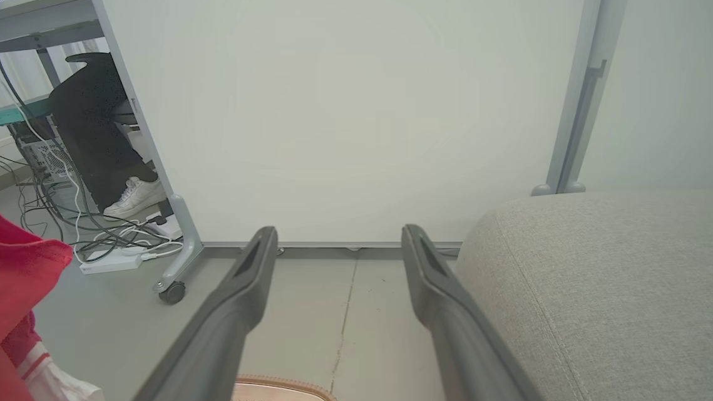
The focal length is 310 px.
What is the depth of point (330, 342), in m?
0.70
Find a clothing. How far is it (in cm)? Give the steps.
Location: (86, 97)
Opposite edges: (76, 72), (123, 191)
Size in pixels = sqrt((123 - 76)^2 + (191 - 72)^2) = 128 px
Real size: about 50.5 cm
Distance from the camera = focal length * real size / size in pixels = 310 * 50.5 / 128 = 122.3 cm
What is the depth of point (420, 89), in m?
0.66
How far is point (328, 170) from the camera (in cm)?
78.2
